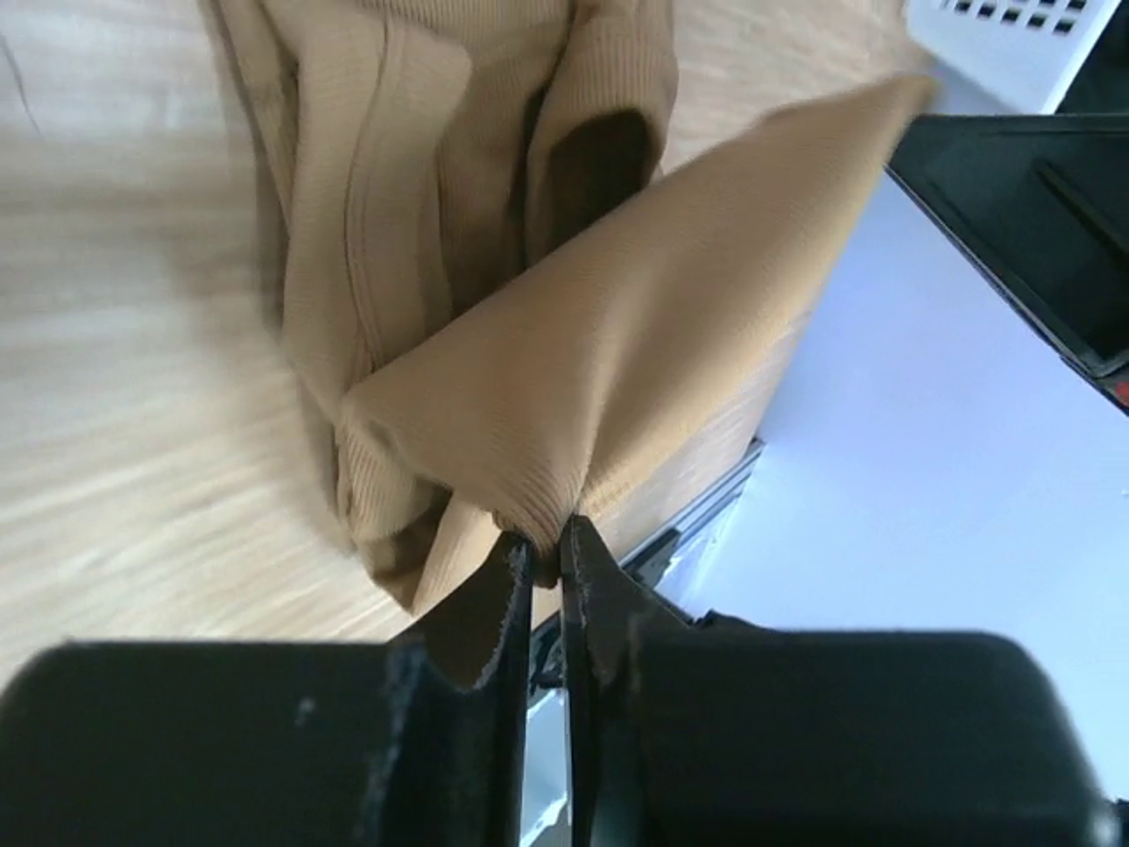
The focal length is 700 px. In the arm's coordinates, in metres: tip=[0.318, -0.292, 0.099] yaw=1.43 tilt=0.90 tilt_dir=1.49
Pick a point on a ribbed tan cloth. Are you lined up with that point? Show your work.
Ribbed tan cloth: at (448, 140)
Going straight down, the gripper lands at: (348, 379)
Error right in the image ~ 0.055 m
Error up in the image ~ 0.039 m
Image right, in the arm's axes = (cos(yaw), sin(yaw)) = (cos(1.43), sin(1.43)) = (0.140, 0.990)
Image up, in the arm's axes = (-sin(yaw), cos(yaw)) = (-0.990, 0.140)
Move = error right * image right + error up * image up = 0.055 * (0.140, 0.990) + 0.039 * (-0.990, 0.140) = (-0.031, 0.060) m
Goal = tip + move = (0.318, -0.292) + (-0.031, 0.060) = (0.287, -0.232) m
Length of the move = sqrt((-0.031)**2 + 0.060**2) = 0.068 m
Lined up (within 0.02 m)? 0.068 >= 0.02, so no
